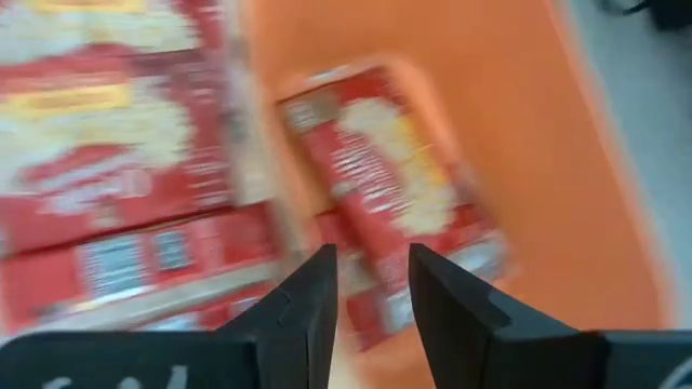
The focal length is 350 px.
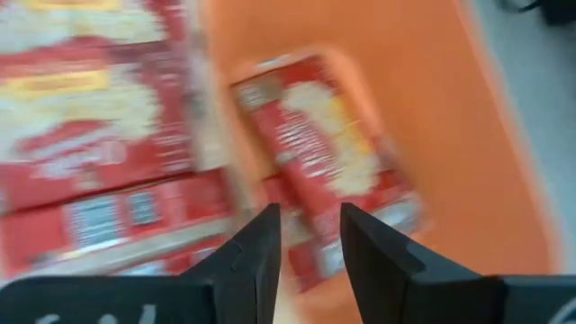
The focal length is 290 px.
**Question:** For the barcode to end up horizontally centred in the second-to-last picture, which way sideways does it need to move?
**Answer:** right

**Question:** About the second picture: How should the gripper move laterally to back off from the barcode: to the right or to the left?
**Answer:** right

